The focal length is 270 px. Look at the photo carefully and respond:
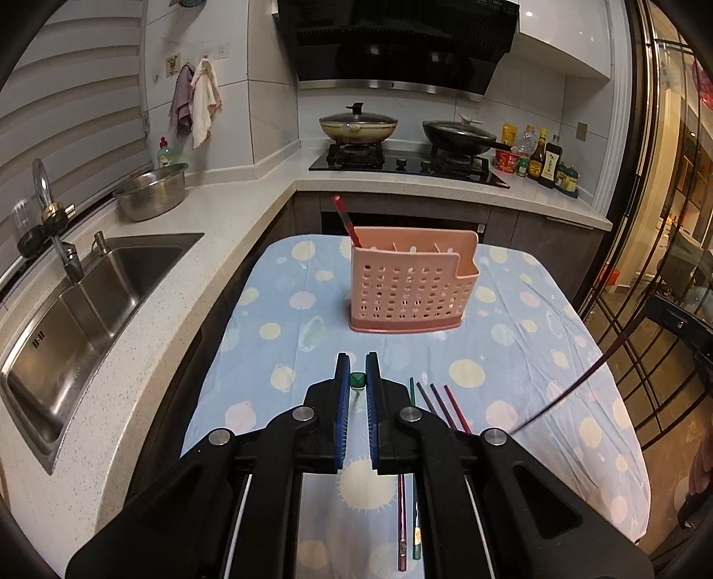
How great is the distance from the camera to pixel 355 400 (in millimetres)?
321

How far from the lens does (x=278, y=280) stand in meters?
0.502

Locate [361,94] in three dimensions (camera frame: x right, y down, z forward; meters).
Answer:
(0.021, -0.948, 1.094)

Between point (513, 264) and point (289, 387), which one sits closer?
point (289, 387)

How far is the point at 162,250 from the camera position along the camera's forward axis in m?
0.524

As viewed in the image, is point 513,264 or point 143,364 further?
point 513,264

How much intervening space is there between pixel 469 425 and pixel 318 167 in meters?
0.916

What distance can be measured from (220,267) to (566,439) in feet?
2.006

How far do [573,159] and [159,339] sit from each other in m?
1.722

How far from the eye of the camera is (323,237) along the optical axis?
59.0 centimetres

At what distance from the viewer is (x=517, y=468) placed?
0.160 ft

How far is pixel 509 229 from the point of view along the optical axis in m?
0.886

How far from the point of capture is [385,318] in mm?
399

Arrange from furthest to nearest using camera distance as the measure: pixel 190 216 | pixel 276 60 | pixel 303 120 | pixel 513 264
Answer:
pixel 303 120
pixel 276 60
pixel 190 216
pixel 513 264

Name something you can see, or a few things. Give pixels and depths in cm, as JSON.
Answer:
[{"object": "pink perforated plastic caddy", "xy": [412, 285], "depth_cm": 35.8}]

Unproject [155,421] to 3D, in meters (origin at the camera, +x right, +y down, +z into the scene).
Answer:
(-0.260, 0.171, 0.252)

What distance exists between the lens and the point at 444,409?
0.310m

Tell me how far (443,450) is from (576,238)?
1.226 metres
